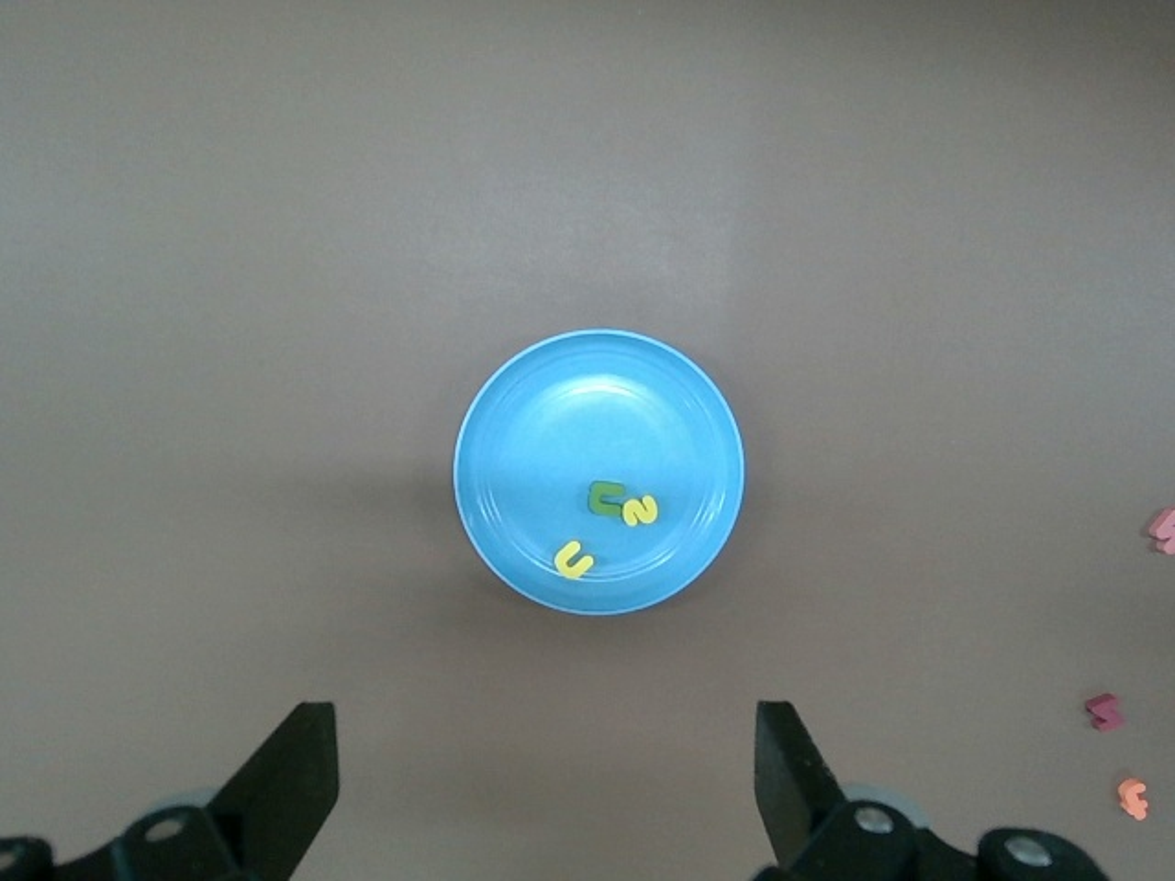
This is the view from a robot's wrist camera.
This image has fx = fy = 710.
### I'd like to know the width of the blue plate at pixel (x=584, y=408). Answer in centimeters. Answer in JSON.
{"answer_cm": 20}

